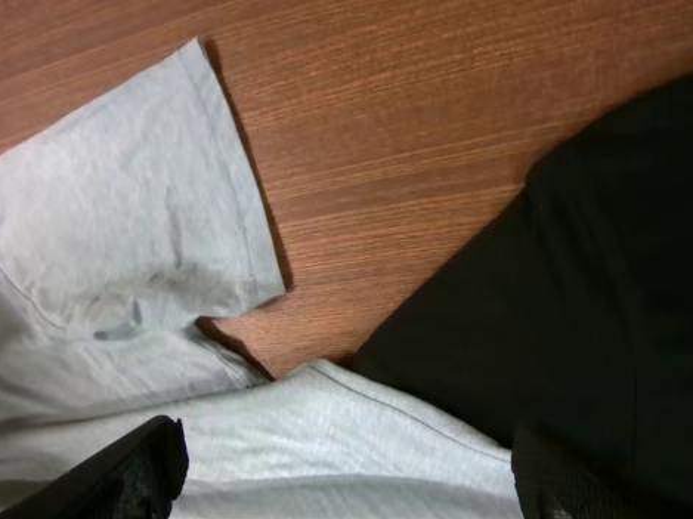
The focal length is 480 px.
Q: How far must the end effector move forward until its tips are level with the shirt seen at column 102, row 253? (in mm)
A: 212
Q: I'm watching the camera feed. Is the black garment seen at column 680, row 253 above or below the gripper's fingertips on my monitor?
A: Above
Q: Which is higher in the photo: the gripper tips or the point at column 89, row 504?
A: The gripper tips
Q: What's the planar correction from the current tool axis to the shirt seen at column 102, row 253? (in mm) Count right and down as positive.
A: -161, 51
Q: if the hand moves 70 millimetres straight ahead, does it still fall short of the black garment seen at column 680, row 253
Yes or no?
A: Yes
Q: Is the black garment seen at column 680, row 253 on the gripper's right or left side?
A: right
